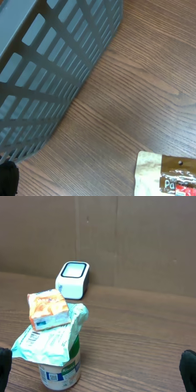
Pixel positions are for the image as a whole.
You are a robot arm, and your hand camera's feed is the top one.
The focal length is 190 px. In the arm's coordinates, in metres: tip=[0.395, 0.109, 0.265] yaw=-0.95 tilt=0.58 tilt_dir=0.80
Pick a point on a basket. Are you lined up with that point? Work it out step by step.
Basket: at (16, 76)
Where the gripper would land: (131, 139)
Offset right in the image ≈ -0.089 m
Offset up in the image ≈ 0.064 m
Image right, in the arm's axes = (cos(yaw), sin(yaw)) = (cos(-0.95), sin(-0.95)) = (0.582, -0.813)
Image up, in the arm's axes = (-sin(yaw), cos(yaw)) = (0.813, 0.582)
Move = offset right × image right + offset up × image up = -0.089 × (0.582, -0.813) + 0.064 × (0.813, 0.582) = (0.000, 0.110) m
Goal = tip + move = (0.395, 0.109) + (0.000, 0.110) = (0.395, 0.219) m
Length of the move = √(0.000² + 0.110²) = 0.110 m
Lined up (within 0.02 m)? 0.110 ≥ 0.02, so no
